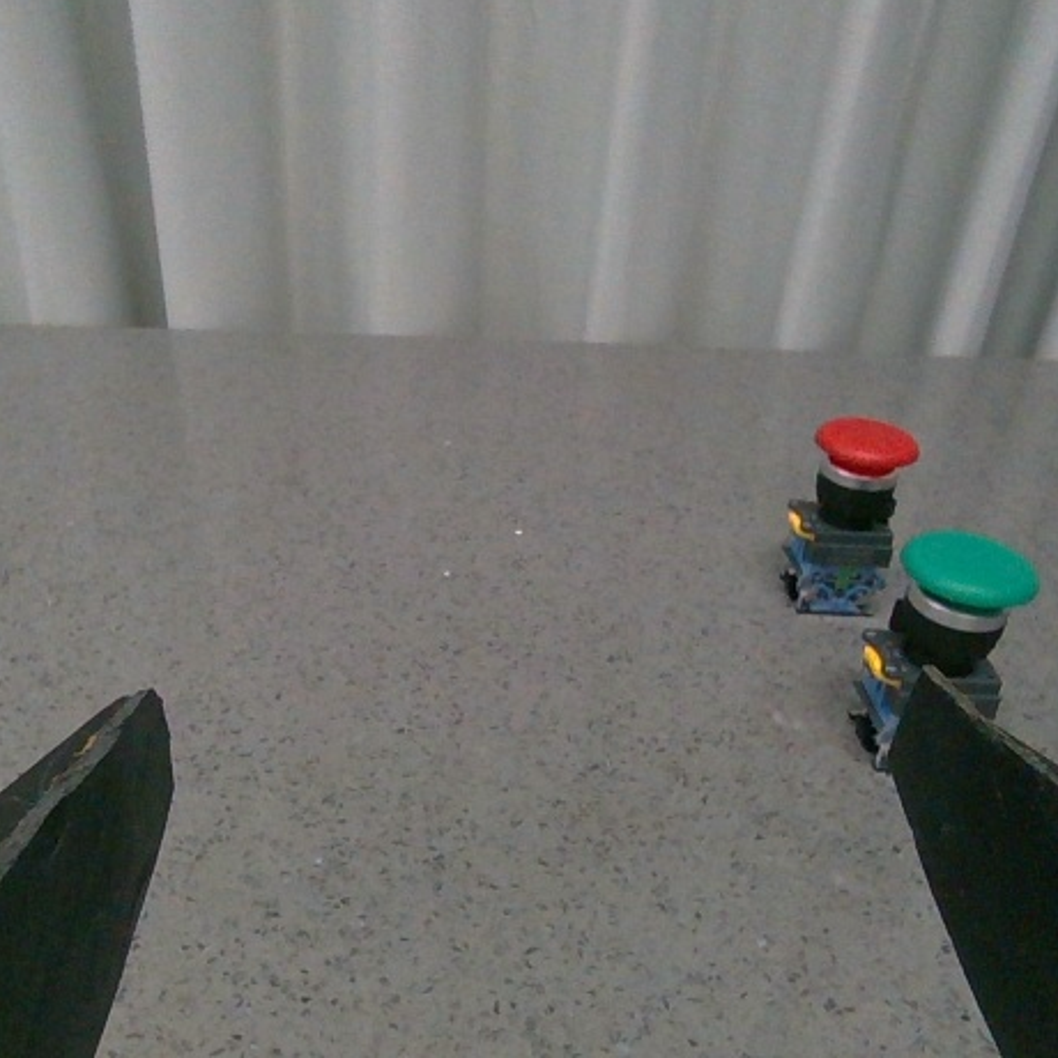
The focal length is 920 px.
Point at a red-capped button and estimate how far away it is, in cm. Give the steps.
Position in the image: (865, 447)
Opposite edges: (815, 437), (916, 457)
Size in the image = √((916 - 815)² + (457 - 437)²) = 103 px
Real size ≈ 3.7 cm
Distance from the camera = focal length × real size / size in the image = 920 × 3.7 / 103 = 33.0 cm
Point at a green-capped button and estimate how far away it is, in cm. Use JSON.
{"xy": [964, 569], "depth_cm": 27.5}
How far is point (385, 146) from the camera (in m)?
0.625
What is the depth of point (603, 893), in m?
0.260
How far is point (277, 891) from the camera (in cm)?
26.0
